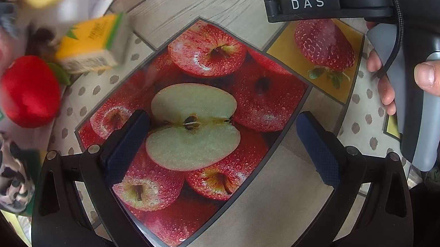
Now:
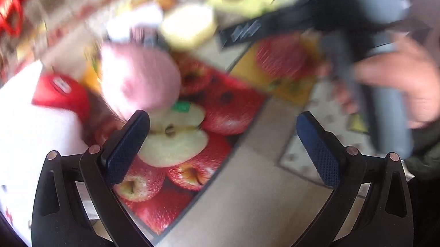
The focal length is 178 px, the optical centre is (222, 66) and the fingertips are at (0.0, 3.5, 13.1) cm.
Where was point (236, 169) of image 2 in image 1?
[272, 174]
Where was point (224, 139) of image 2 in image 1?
[260, 137]
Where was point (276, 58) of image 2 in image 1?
[316, 44]
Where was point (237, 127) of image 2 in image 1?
[275, 123]
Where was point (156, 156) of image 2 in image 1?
[172, 155]
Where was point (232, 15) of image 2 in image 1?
out of view
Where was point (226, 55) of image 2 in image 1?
[260, 32]
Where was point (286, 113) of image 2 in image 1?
[327, 108]
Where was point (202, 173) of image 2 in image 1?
[231, 180]
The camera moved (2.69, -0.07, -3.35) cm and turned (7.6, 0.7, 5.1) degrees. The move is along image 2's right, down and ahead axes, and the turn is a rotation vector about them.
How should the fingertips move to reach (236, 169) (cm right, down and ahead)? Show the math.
Match in image 1: (272, 174)
Lens distortion: too large to triangulate
Estimated depth ≈ 11.8 cm
Right of the camera ≈ 1.1 cm
Down from the camera ≈ 7.8 cm
Offset = (right, down, depth) - fingertips = (1.1, 7.8, 11.8) - (0.0, 3.5, 13.1) = (1.1, 4.3, -1.3) cm
Would closing now pinch that exact spot? no
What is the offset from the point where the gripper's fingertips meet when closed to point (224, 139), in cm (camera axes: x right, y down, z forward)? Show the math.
Match in image 1: (260, 137)
Lens distortion: small
Corrected for the turn = (260, 137) rotated by (-7.6, -0.7, -5.1) degrees = (268, 162)
Shift in x = 268 - 224 = 44 px
Pixels from centre = 268 - 222 = 46 px
Depth = (focal length × move right - pixels from centre × move ahead) / shift = (178 × 2.69 - 46 × (-3.35)) / 44 = (478.82 - (-154.1)) / 44 = 632.92 / 44 = 14.4 cm
Right of the camera ≈ 0.2 cm
Down from the camera ≈ 6.3 cm
Offset = (right, down, depth) - fingertips = (0.2, 6.3, 14.4) - (0.0, 3.5, 13.1) = (0.2, 2.8, 1.3) cm
Would closing now pinch that exact spot? no
